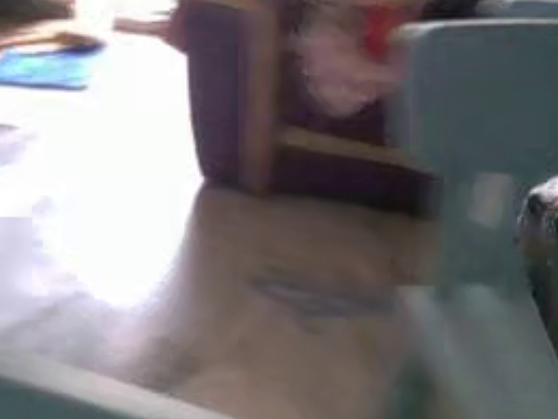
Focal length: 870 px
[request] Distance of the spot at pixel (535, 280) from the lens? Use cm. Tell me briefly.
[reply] It's 11.0 centimeters away.
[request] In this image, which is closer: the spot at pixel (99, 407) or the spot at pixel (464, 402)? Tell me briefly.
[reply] It looks like the spot at pixel (99, 407) is nearer.
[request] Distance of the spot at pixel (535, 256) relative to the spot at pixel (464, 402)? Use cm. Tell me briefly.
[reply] Close to 90.8 centimeters.
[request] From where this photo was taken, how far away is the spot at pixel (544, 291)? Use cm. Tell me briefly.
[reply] Close to 10.5 centimeters.
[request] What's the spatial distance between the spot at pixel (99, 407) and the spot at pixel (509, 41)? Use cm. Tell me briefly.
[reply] Best guess: 75.9 centimeters.
